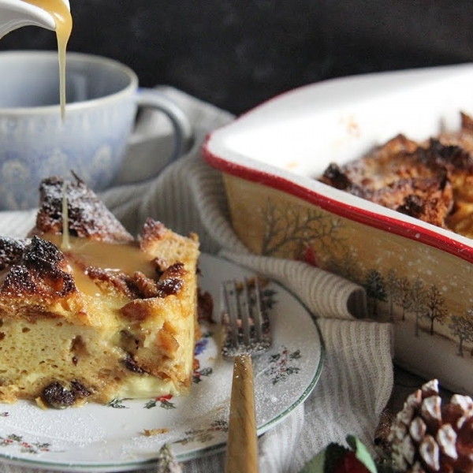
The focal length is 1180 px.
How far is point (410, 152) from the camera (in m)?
0.633
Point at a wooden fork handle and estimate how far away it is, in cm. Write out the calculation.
Pixel: (243, 419)
Endpoints: (241, 471), (243, 355)
Apparent size = sqrt((243 - 241)**2 + (471 - 355)**2) = 116 px
Actual size ~ 4.5 cm
Depth = focal length * actual size / apparent size = 1180 * 4.5 / 116 = 45.8 cm
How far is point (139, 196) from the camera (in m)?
0.651
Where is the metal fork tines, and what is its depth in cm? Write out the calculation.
Pixel: (243, 318)
Endpoints: (241, 281), (246, 352)
Apparent size = sqrt((246 - 241)**2 + (352 - 281)**2) = 71 px
Actual size ~ 3.3 cm
Depth = focal length * actual size / apparent size = 1180 * 3.3 / 71 = 54.8 cm
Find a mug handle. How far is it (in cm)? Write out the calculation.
Pixel: (154, 137)
Endpoints: (136, 181), (172, 99)
Apparent size = sqrt((172 - 136)**2 + (181 - 99)**2) = 90 px
Actual size ~ 5.2 cm
Depth = focal length * actual size / apparent size = 1180 * 5.2 / 90 = 68.2 cm
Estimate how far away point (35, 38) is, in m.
0.797
